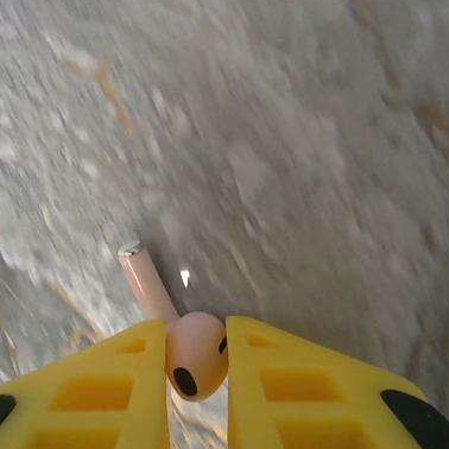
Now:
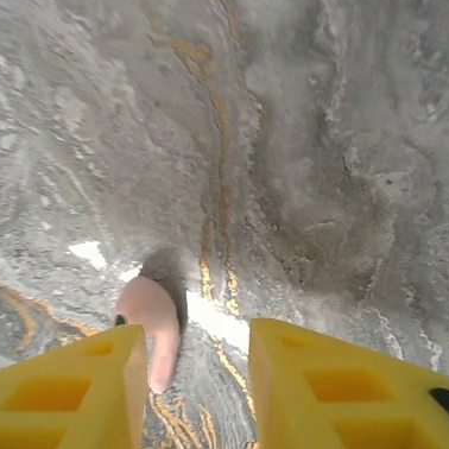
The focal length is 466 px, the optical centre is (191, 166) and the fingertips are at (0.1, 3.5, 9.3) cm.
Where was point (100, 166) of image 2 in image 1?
[276, 245]
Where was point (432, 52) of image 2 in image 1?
out of view
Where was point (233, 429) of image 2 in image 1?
out of view
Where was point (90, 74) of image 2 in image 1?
[284, 131]
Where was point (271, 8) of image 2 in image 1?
out of view
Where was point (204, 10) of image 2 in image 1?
out of view
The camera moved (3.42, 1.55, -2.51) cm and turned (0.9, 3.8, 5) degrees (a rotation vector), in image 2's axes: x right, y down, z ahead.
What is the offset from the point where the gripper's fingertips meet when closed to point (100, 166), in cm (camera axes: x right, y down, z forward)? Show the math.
In image 1: (276, 245)
Lens distortion: small
Without the rotation = (276, 245) rotated by (-0.9, -3.8, -5) degrees = (251, 245)
Shift in x = 251 - 100 = 151 px
Pixels from centre = 251 - 191 = 60 px
Depth = (focal length * move right - pixels from centre * move ahead) / shift = (466 * 3.42 - 60 * (-2.51)) / 151 = (1593.72 - (-150.6)) / 151 = 1744.32 / 151 = 11.6 cm
Right of the camera = (x - centre x) * depth / focal length = (100 - 191) * 11.6 / 466 = -2.3 cm
Down from the camera = (y - centre y) * depth / focal length = (166 - 166) * 11.6 / 466 = 0.0 cm
Offset = (right, down, depth) - fingertips = (-2.3, 0.0, 11.6) - (0.1, 3.5, 9.3) = (-2.4, -3.5, 2.3) cm
Is that point where the fingertips would close? no
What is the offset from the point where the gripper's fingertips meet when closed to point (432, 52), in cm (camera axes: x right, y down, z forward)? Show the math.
In image 1: out of view, so can't triangulate
Depth: about 8.8 cm
Right of the camera = (x - centre x) * depth / focal length = (432 - 191) * 8.8 / 466 = 4.6 cm
Down from the camera = (y - centre y) * depth / focal length = (52 - 166) * 8.8 / 466 = -2.2 cm
Offset = (right, down, depth) - fingertips = (4.6, -2.2, 8.8) - (0.1, 3.5, 9.3) = (4.5, -5.7, -0.5) cm
Is that point where the fingertips would close? no
